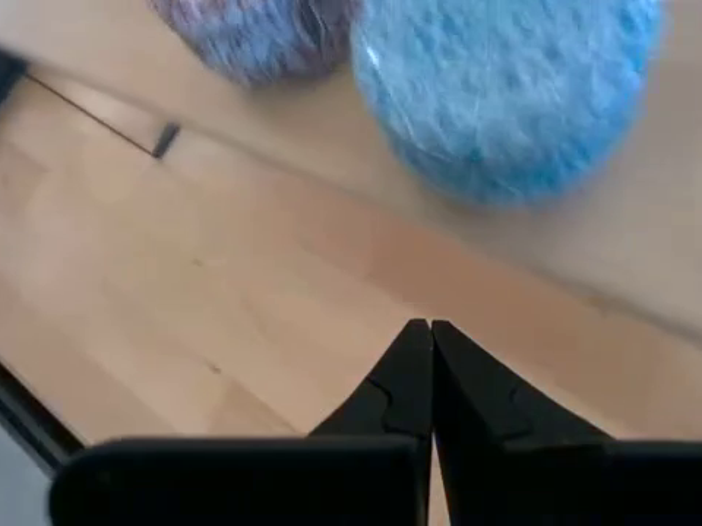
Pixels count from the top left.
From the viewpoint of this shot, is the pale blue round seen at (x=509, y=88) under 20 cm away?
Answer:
Yes
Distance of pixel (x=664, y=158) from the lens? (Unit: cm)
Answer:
~11.1 cm
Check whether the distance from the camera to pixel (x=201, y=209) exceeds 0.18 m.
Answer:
Yes
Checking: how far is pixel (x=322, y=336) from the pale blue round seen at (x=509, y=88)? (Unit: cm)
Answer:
~21.8 cm
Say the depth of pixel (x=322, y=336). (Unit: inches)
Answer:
~11.4 in
